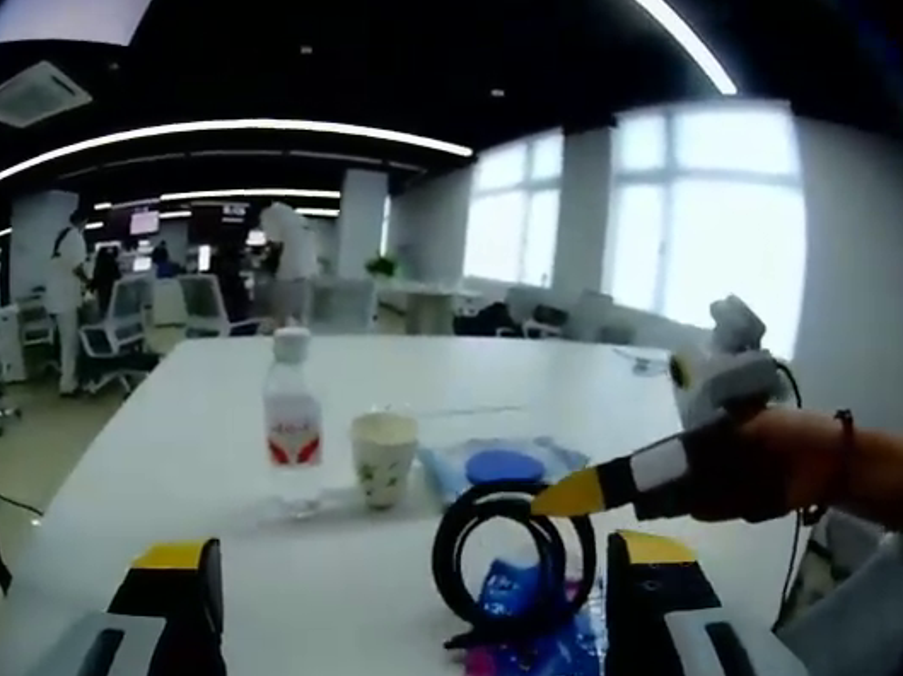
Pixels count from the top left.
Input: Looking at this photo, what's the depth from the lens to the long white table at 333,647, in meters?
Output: Approx. 0.198m.
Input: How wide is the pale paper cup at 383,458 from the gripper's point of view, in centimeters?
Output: Approx. 5.5cm.
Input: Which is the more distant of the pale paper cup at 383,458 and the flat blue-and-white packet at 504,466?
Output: The flat blue-and-white packet.
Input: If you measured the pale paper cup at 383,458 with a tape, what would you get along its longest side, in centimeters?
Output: Approx. 9.9cm.
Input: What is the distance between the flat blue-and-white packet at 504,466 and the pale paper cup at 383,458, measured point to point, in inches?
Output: Approx. 7.0in.
